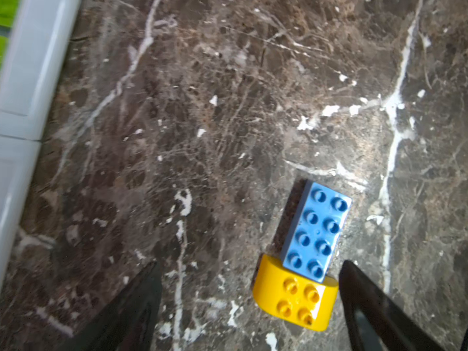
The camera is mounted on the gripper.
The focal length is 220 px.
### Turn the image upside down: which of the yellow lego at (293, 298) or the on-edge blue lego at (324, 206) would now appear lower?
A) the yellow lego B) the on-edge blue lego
B)

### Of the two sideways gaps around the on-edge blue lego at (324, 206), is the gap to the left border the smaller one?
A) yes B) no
B)

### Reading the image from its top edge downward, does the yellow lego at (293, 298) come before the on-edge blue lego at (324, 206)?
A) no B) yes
A)

